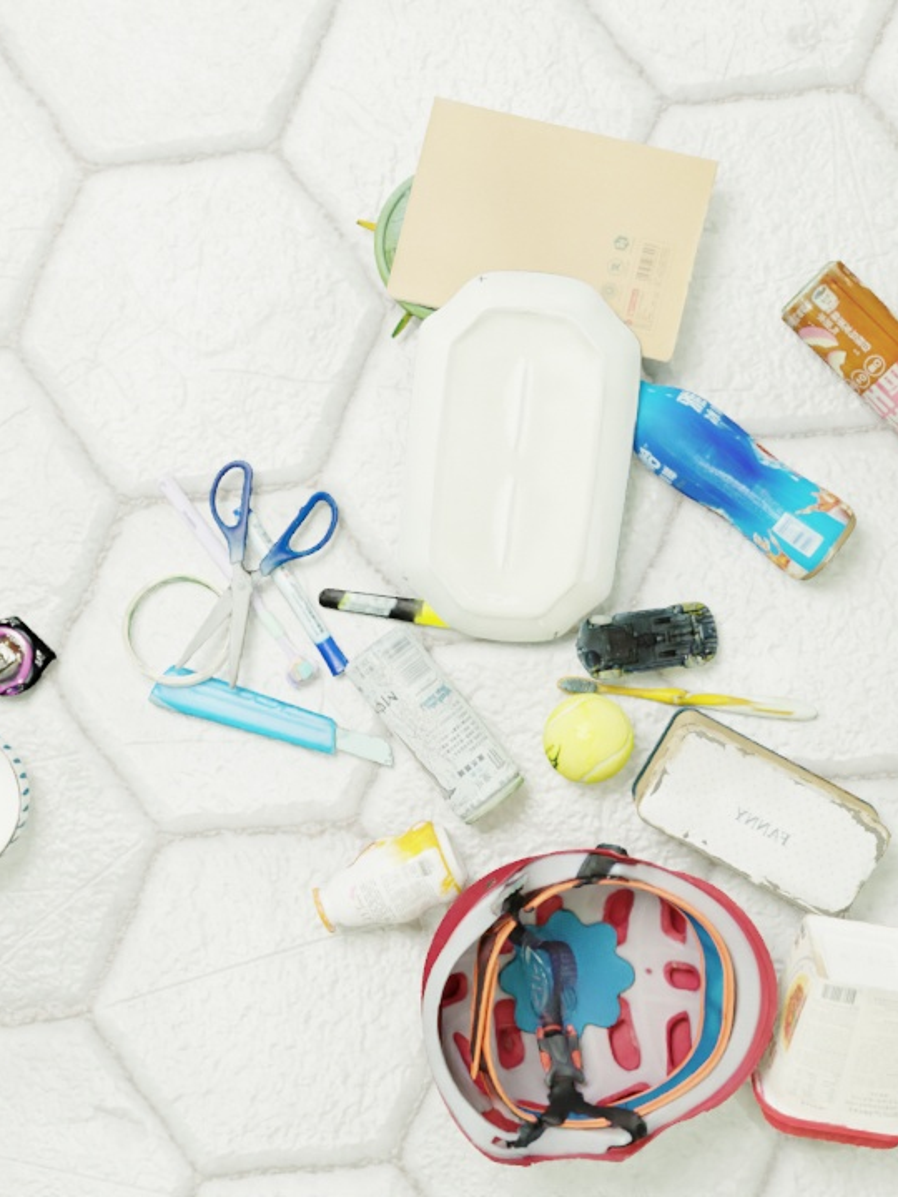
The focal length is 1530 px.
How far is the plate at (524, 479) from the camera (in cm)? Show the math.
Opposite edges: (538, 273), (496, 641)
Real size parallel to the image plane ≈ 26.1 cm
Apparent size = √((538 − 496)² + (641 − 273)²) = 370 px
Distance from the camera = focal length × real size / apparent size = 1530 × 26.1 / 370 = 107.9 cm
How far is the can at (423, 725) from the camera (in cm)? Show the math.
Opposite edges: (373, 643), (500, 804)
Real size parallel to the image plane ≈ 14.9 cm
Apparent size = √((500 − 373)² + (804 − 643)²) = 205 px
Distance from the camera = focal length × real size / apparent size = 1530 × 14.9 / 205 = 111.2 cm
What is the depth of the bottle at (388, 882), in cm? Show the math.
Opposite edges: (316, 912), (456, 855)
Real size parallel to the image plane ≈ 10.9 cm
Apparent size = √((456 − 316)² + (912 − 855)²) = 151 px
Distance from the camera = focal length × real size / apparent size = 1530 × 10.9 / 151 = 110.4 cm
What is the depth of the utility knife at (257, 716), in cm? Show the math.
Opposite edges: (153, 684), (390, 748)
Real size parallel to the image plane ≈ 18.2 cm
Apparent size = √((390 − 153)² + (748 − 684)²) = 245 px
Distance from the camera = focal length × real size / apparent size = 1530 × 18.2 / 245 = 113.7 cm
